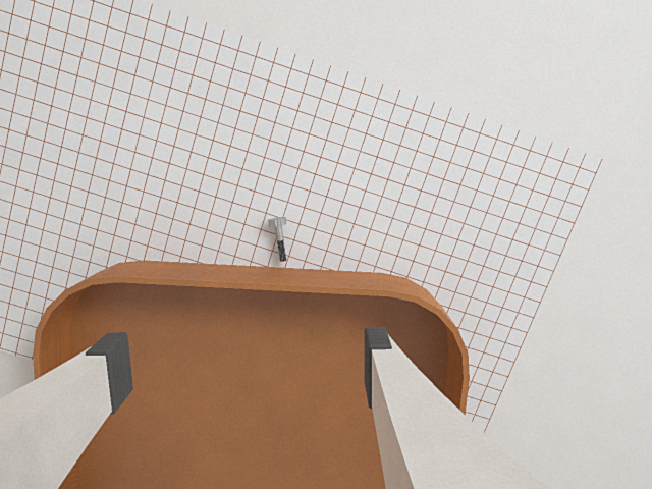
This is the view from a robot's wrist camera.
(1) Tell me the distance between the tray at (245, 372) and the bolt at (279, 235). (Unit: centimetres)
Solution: About 10.3 cm.
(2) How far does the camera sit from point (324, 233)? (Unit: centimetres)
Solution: Its depth is about 33.7 cm.
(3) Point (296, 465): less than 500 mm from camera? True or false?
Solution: True.
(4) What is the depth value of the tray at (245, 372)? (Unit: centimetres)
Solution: 35.3 cm, roughly.
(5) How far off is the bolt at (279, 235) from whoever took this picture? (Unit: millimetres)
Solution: The depth is 329 mm.
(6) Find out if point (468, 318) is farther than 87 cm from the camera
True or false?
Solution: False.
